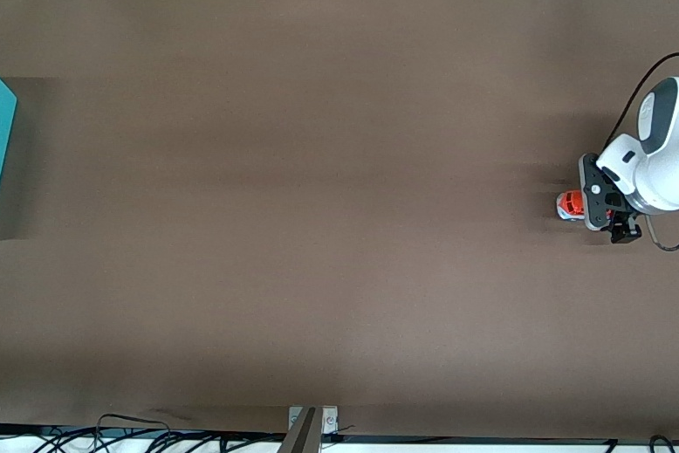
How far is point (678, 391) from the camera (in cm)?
97.7
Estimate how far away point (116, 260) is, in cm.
104.4
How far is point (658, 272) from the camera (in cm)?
103.9
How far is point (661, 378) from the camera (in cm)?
98.3
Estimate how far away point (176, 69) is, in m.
1.171
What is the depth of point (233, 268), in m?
1.040
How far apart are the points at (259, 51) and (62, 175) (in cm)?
45.9
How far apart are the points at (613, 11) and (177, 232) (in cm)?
101.0
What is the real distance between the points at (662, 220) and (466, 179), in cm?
37.1
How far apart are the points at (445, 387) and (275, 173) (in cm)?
49.0
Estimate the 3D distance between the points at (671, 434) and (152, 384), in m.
0.882
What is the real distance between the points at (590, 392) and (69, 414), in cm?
88.7
